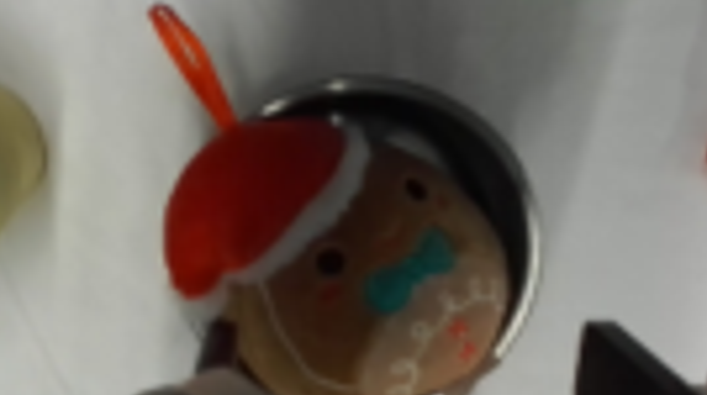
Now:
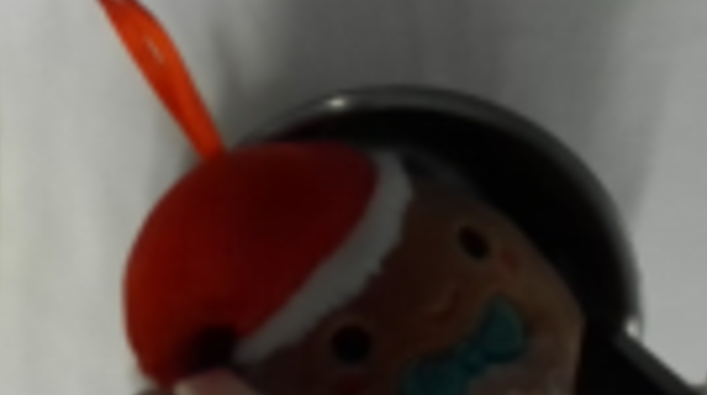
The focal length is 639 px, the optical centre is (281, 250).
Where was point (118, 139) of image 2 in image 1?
[156, 109]
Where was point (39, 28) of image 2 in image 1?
[97, 22]
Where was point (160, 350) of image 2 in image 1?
[195, 262]
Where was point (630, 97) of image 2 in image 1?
[554, 83]
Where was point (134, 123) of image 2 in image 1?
[169, 97]
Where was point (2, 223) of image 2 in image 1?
[65, 173]
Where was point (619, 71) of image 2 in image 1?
[546, 62]
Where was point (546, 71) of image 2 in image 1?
[488, 61]
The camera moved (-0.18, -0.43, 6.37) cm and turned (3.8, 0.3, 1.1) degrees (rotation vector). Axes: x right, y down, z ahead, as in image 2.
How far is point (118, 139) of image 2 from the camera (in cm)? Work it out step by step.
Match in image 1: (156, 109)
Lens distortion: small
With the camera's turn undone = (156, 109) rotated by (-3.8, -0.3, -1.1) degrees = (152, 155)
Disparity in x = 152 - 118 = 34 px
Pixels from centre = 152 - 281 = -129 px
Depth = (focal length * move right - pixels from centre * move ahead) / disparity = (639 * (-0.18) - (-129) * 6.37) / 34 = (-115.02 - (-821.73)) / 34 = 706.71 / 34 = 20.8 cm
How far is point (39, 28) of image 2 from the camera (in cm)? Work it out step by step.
Match in image 1: (97, 22)
Lens distortion: small
With the camera's turn undone = (97, 22) rotated by (-3.8, -0.3, -1.1) degrees = (93, 72)
Disparity in x = 93 - 39 = 54 px
Pixels from centre = 93 - 281 = -188 px
Depth = (focal length * move right - pixels from centre * move ahead) / disparity = (639 * (-0.18) - (-188) * 6.37) / 54 = (-115.02 - (-1197.56)) / 54 = 1082.54 / 54 = 20.0 cm
